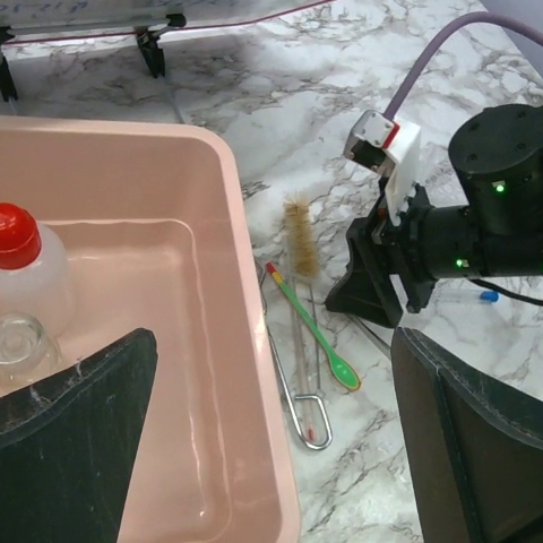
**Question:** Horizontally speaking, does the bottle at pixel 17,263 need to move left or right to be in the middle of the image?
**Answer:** right

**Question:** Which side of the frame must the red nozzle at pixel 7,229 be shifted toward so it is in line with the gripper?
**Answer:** right

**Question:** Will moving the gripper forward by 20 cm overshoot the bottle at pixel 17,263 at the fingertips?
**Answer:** yes

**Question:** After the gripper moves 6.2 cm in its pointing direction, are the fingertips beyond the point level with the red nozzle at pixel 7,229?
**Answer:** no

